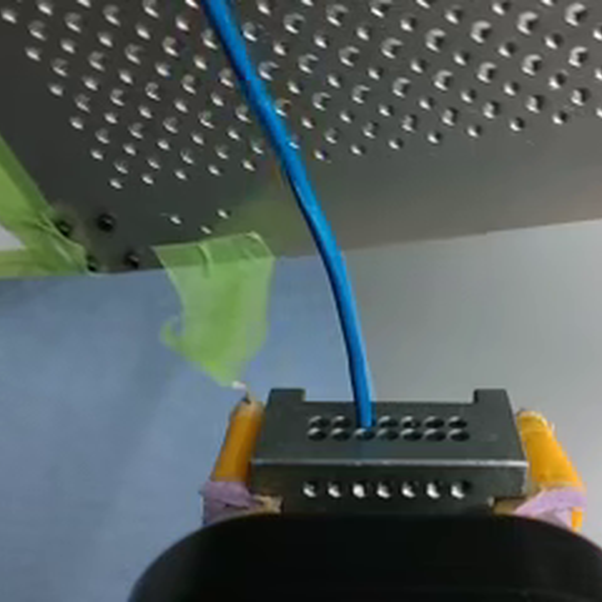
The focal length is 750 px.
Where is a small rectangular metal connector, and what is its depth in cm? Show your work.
Position in the image: (437, 462)
Endpoints: (257, 450), (523, 453)
Apparent span = √((523 − 257)² + (453 − 450)²) = 266 px
True span ≈ 4.3 cm
Depth = focal length × true span / apparent span = 750 × 4.3 / 266 = 12.1 cm
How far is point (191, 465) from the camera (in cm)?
66.9
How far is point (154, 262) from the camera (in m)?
0.466
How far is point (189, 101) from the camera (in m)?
0.374
